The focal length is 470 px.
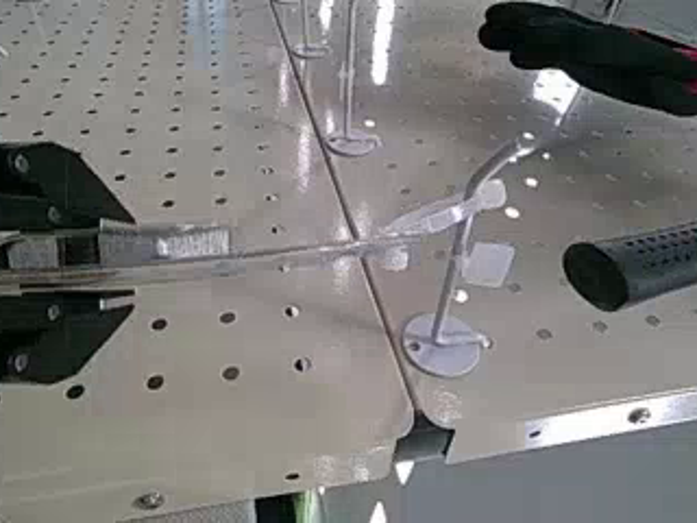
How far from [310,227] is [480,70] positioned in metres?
0.288

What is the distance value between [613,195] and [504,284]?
128 millimetres

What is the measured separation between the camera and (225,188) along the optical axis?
0.274 meters

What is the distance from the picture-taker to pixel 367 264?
0.239 metres

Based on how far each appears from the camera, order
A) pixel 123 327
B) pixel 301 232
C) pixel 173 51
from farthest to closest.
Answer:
pixel 173 51
pixel 301 232
pixel 123 327

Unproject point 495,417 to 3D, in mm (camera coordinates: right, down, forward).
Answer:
(57, 61, 185)

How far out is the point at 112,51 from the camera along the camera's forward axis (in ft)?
1.346

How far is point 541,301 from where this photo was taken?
0.233 metres

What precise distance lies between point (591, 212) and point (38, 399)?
0.989 feet

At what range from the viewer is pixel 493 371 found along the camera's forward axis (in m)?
0.200

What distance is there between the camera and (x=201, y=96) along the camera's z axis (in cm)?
35.9

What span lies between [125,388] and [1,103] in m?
0.275

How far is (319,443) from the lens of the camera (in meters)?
0.170

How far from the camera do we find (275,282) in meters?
0.225

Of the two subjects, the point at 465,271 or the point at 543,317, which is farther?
the point at 543,317

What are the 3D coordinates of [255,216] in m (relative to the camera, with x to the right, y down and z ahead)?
(-0.051, -0.025, 0.258)

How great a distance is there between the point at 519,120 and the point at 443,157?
0.097m

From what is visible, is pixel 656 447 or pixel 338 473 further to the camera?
pixel 656 447

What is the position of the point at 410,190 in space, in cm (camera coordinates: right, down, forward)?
(3.8, -4.3, 29.2)

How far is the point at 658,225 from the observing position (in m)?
0.289

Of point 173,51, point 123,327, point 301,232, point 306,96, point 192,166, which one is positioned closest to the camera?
point 123,327

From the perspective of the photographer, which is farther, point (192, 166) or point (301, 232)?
point (192, 166)

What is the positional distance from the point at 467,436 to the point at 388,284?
0.079 m
